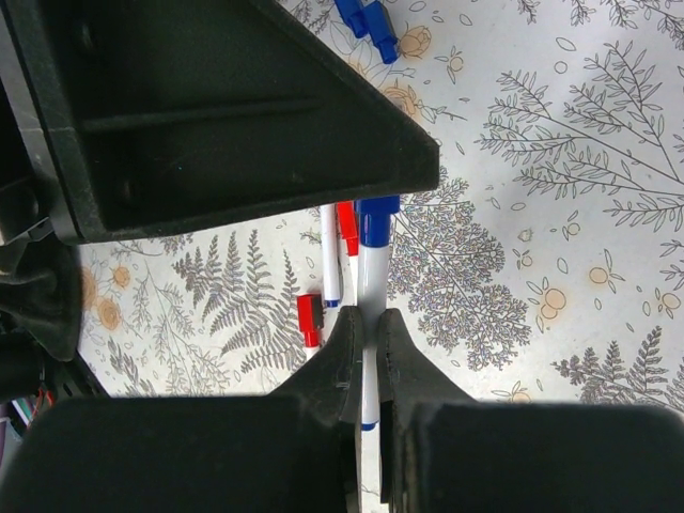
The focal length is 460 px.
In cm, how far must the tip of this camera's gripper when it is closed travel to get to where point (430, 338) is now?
13.2

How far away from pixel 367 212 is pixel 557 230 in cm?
14.6

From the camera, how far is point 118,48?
0.317 ft

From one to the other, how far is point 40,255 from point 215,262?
0.559ft

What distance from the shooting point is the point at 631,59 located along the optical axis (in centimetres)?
21.1

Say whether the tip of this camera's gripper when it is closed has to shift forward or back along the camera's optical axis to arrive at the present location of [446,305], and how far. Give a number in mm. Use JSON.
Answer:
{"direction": "forward", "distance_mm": 116}

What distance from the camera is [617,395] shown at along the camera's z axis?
222mm

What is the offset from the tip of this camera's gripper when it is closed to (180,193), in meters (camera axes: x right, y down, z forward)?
(-0.048, -0.034, -0.039)

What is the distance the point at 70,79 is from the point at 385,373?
8.0 centimetres

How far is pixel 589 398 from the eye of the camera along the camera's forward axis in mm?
229

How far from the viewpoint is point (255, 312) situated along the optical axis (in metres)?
0.336

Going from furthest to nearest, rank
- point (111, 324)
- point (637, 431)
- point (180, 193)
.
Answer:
point (111, 324), point (180, 193), point (637, 431)

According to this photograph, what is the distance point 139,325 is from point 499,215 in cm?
30.9

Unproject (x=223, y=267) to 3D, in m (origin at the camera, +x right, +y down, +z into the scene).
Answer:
(-0.086, 0.008, 0.348)

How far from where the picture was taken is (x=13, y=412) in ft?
1.679

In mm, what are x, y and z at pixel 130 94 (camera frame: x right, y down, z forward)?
(-44, -34, 100)

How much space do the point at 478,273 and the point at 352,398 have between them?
192 millimetres

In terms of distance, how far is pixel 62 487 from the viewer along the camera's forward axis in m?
0.032

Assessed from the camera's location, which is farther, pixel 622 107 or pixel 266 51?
pixel 622 107

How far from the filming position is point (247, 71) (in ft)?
0.334

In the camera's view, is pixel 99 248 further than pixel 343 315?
Yes

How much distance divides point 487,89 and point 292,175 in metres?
0.177

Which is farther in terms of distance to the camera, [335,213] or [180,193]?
[335,213]

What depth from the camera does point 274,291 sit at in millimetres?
326

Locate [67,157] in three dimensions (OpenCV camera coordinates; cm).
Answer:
(-5.1, -1.9, 9.0)

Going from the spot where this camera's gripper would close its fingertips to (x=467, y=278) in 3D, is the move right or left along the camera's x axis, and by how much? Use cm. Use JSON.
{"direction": "right", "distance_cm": 6.1}

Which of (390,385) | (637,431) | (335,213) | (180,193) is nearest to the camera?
(637,431)
